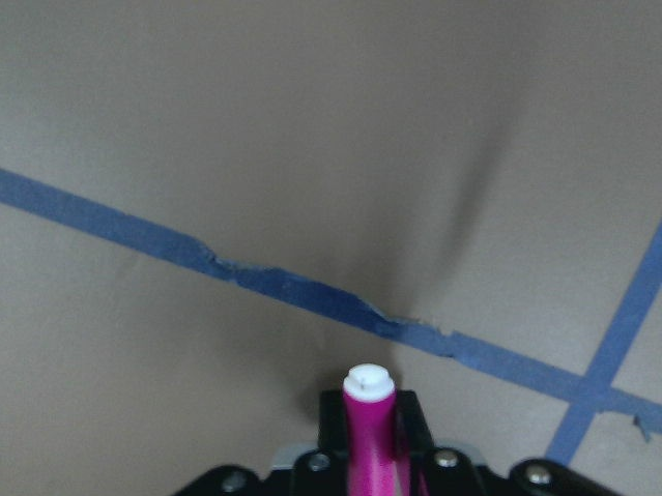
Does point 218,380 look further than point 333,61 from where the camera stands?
Yes

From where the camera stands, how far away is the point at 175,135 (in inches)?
5.56

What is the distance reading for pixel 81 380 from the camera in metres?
0.158

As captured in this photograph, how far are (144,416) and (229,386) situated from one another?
0.031m

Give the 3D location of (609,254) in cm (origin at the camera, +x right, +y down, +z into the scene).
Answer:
(8.7, 0.2, 14.8)

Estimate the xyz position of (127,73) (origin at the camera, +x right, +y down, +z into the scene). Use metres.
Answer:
(-0.058, -0.050, 0.137)

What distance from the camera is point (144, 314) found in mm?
153

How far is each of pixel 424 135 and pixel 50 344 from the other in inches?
5.32

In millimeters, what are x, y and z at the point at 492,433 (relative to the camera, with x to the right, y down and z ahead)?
(54, 63, 161)

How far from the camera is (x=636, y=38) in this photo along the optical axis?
5.29 inches

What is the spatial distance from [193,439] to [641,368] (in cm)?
15.1

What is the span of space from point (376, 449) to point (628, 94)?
0.129 meters

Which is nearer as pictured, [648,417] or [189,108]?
[189,108]

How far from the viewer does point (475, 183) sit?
0.471ft

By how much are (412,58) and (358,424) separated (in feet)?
0.355

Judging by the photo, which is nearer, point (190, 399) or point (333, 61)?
point (333, 61)

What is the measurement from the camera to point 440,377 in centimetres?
15.7

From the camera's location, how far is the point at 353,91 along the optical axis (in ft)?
0.454

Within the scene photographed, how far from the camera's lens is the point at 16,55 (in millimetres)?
136

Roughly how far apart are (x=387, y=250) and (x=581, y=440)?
3.72 inches

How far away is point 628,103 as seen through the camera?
5.44 inches
